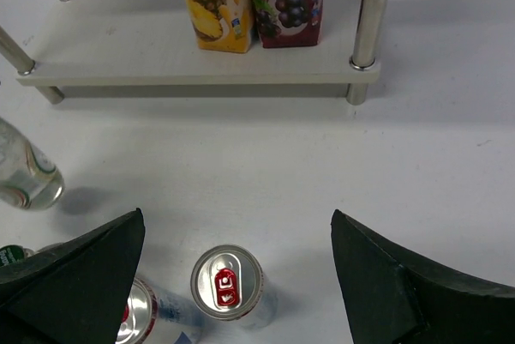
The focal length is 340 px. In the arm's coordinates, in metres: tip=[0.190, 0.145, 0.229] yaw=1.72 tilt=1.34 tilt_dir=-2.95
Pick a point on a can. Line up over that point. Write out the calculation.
Can: pixel (232, 290)
Going straight down, the gripper lands at: (264, 267)
Offset right in the image: about -0.021 m
Offset up in the image: about -0.015 m
Image right, in the arm's axes = (cos(yaw), sin(yaw)) = (cos(1.72), sin(1.72)) = (-0.149, 0.989)
Image up, in the arm's axes = (-sin(yaw), cos(yaw)) = (-0.989, -0.149)
Move = offset right * image right + offset up * image up = -0.021 * (-0.149, 0.989) + (-0.015) * (-0.989, -0.149) = (0.018, -0.019) m
New position = tip + move = (0.190, 0.145) + (0.018, -0.019) = (0.208, 0.126) m
Length of the move = sqrt(0.018^2 + (-0.019)^2) = 0.026 m
Lined up before moving (within 0.02 m)? 0.026 >= 0.02, so no
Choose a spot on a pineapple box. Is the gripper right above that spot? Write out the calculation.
Pineapple box: pixel (218, 1)
Going straight down, the gripper lands at: (264, 267)
Offset right in the image: about -0.044 m
Offset up in the image: about 0.282 m
Image right, in the arm's axes = (cos(yaw), sin(yaw)) = (cos(1.72), sin(1.72)) = (-0.149, 0.989)
Image up, in the arm's axes = (-sin(yaw), cos(yaw)) = (-0.989, -0.149)
Move = offset right * image right + offset up * image up = -0.044 * (-0.149, 0.989) + 0.282 * (-0.989, -0.149) = (-0.272, -0.086) m
New position = tip + move = (0.190, 0.145) + (-0.272, -0.086) = (-0.082, 0.059) m
Length of the move = sqrt((-0.272)^2 + (-0.086)^2) = 0.285 m
Lined up (within 0.02 m)? 0.285 >= 0.02, so no
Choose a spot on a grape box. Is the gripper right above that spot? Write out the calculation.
Grape box: pixel (287, 1)
Going straight down, the gripper lands at: (264, 267)
Offset right in the image: about 0.029 m
Offset up in the image: about 0.278 m
Image right, in the arm's axes = (cos(yaw), sin(yaw)) = (cos(1.72), sin(1.72)) = (-0.149, 0.989)
Image up, in the arm's axes = (-sin(yaw), cos(yaw)) = (-0.989, -0.149)
Move = offset right * image right + offset up * image up = 0.029 * (-0.149, 0.989) + 0.278 * (-0.989, -0.149) = (-0.279, -0.013) m
New position = tip + move = (0.190, 0.145) + (-0.279, -0.013) = (-0.089, 0.132) m
Length of the move = sqrt((-0.279)^2 + (-0.013)^2) = 0.279 m
Lined up (within 0.02 m)? 0.279 >= 0.02, so no
